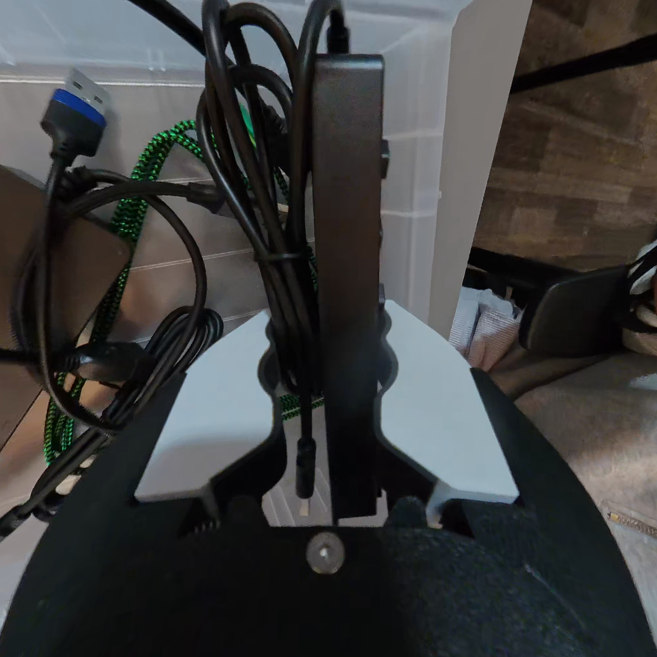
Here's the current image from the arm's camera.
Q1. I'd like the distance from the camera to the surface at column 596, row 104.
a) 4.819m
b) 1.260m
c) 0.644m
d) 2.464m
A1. b)

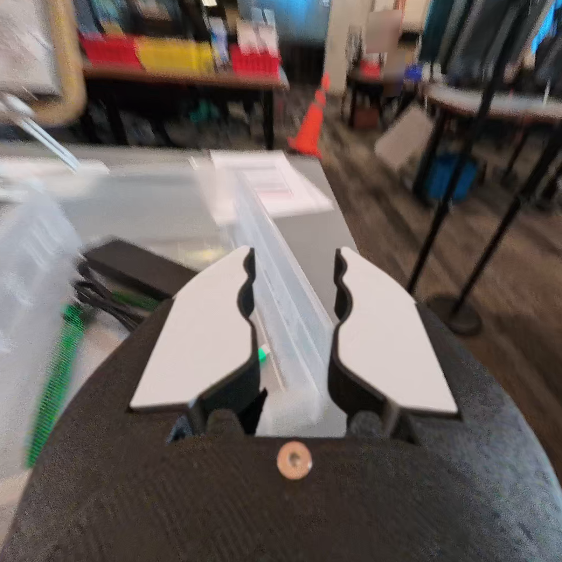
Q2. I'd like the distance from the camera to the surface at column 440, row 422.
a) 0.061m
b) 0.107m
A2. a)

